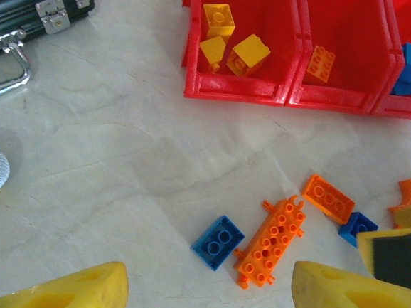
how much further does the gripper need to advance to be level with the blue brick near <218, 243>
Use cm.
approximately 15.4 centimeters
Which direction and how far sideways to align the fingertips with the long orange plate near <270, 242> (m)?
0.069 meters to the right
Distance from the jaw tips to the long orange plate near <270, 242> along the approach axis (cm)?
approximately 17.1 centimeters
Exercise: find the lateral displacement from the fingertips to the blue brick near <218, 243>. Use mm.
11 millimeters to the right
